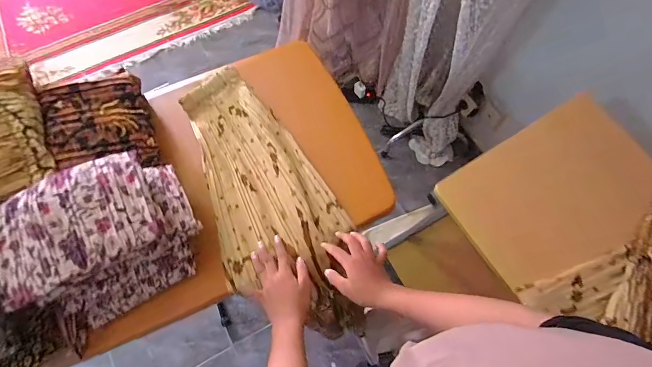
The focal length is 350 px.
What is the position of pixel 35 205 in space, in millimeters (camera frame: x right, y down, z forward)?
(-424, 32, 512)

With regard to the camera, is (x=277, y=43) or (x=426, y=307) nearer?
(x=426, y=307)

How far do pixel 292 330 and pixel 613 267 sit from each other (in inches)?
21.80

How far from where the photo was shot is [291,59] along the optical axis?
31.86 inches

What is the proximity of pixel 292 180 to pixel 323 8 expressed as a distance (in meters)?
0.825

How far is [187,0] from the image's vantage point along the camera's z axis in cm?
183.4

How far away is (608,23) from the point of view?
0.661m

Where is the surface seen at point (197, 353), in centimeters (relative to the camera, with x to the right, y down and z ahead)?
(-47.3, 62.5, 129.1)

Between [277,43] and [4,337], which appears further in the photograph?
[277,43]

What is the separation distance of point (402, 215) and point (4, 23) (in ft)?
7.408

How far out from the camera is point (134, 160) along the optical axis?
1.823 ft

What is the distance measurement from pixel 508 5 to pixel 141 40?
5.356 ft

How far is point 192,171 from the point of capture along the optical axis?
2.640ft

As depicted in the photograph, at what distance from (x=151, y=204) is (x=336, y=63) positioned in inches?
45.19

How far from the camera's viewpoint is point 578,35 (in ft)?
2.450

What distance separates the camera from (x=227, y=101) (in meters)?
0.755

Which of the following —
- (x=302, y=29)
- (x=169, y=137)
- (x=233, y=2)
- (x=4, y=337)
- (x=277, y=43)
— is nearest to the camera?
(x=4, y=337)

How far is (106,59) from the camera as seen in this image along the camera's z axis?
1.682 m

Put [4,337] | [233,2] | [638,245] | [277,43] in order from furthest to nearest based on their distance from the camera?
1. [233,2]
2. [277,43]
3. [638,245]
4. [4,337]

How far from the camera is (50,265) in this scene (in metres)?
0.491

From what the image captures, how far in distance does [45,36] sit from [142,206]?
6.377ft

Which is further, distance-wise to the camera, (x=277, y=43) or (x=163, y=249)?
(x=277, y=43)

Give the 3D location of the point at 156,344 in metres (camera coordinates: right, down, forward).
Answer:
(-0.612, 0.581, 1.263)
